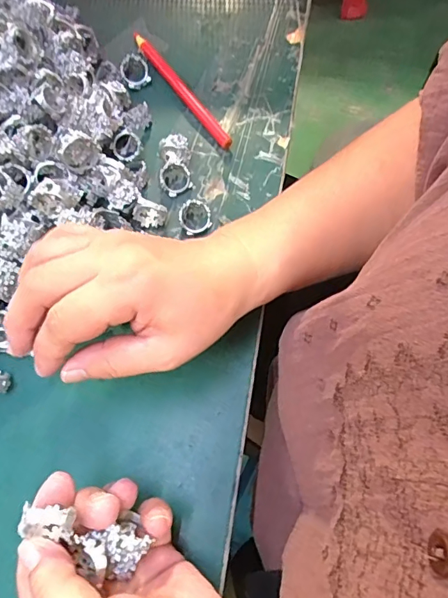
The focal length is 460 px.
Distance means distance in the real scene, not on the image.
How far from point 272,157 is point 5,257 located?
202 millimetres

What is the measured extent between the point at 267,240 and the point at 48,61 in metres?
0.22

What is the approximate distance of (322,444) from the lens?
242mm

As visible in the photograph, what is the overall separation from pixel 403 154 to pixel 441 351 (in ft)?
0.58

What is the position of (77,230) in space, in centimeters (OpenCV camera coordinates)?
(-7.9, -3.7, 24.8)

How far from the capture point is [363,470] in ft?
0.62

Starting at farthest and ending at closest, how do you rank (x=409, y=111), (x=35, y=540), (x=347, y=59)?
1. (x=347, y=59)
2. (x=409, y=111)
3. (x=35, y=540)

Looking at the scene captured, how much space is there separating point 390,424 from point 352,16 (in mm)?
1583

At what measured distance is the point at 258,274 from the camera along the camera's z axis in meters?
0.25

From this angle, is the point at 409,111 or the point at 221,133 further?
the point at 221,133

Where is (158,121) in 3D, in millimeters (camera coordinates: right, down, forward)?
(-52, -140, 364)

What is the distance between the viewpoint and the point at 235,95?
37.3 centimetres

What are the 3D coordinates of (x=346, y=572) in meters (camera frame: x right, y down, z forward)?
(0.049, 0.109, 0.184)

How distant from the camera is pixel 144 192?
1.131ft

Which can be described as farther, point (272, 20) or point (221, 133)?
point (272, 20)

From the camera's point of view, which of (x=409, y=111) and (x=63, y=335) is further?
(x=409, y=111)

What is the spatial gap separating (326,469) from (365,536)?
0.173 feet

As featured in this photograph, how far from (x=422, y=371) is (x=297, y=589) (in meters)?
0.13

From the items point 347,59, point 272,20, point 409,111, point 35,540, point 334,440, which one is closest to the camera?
point 35,540

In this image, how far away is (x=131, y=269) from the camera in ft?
0.69

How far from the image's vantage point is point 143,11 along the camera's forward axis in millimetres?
411

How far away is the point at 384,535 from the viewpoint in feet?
0.57

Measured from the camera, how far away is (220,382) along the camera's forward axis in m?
0.29
